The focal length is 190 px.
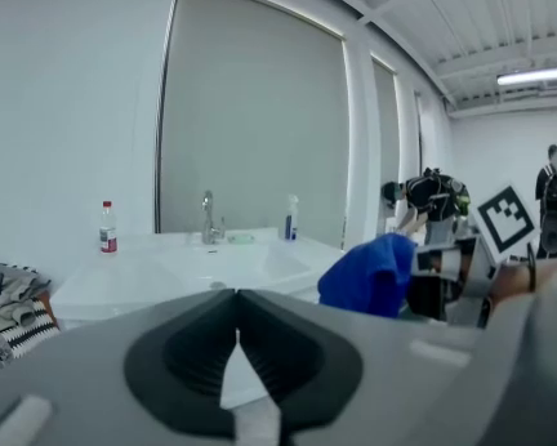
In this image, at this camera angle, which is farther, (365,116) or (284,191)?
(365,116)

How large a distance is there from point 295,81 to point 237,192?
36.80 inches

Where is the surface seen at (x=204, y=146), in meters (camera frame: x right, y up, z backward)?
(-0.408, 0.432, -0.980)

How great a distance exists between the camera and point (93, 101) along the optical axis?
502 millimetres

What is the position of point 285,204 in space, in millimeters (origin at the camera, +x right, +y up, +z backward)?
(51, 129, -1371)

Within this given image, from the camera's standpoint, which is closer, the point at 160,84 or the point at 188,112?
the point at 160,84

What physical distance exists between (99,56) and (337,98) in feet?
5.62

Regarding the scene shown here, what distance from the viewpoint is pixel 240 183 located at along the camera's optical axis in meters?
1.15

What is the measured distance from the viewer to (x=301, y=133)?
132.6 cm

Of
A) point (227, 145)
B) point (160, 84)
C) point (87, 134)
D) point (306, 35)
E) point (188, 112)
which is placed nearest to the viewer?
point (87, 134)

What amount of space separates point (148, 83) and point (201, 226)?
0.83 m

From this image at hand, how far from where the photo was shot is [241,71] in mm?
992

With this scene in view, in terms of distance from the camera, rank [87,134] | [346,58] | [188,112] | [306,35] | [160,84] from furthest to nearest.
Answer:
1. [346,58]
2. [306,35]
3. [188,112]
4. [160,84]
5. [87,134]

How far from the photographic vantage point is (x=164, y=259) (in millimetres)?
629

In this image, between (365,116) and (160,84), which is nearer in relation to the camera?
(160,84)

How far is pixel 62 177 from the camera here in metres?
0.50

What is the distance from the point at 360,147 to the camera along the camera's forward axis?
1.60 meters

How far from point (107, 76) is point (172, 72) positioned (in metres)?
0.38

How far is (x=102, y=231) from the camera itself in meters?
0.53

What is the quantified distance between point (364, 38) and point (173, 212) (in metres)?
2.33

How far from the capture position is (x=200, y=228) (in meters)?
1.08

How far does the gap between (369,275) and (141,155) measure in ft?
3.02

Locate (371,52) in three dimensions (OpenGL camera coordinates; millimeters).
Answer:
(1163, 1809, -1660)
